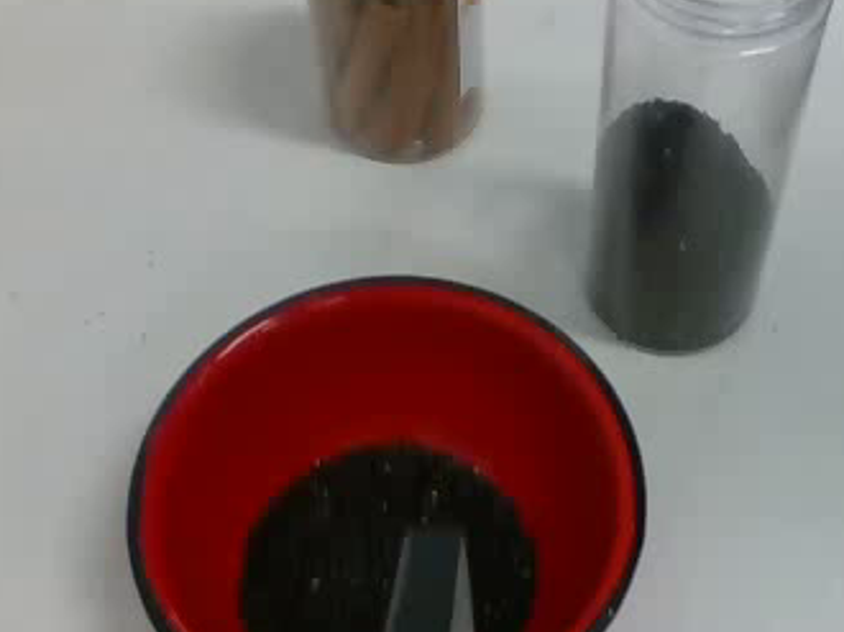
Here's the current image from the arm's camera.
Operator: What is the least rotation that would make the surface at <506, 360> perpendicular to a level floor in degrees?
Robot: 20°
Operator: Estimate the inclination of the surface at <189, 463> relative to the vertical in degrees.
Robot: 19°
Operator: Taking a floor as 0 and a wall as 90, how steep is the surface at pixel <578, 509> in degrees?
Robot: 66°
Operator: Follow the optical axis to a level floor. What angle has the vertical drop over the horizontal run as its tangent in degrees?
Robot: 58°
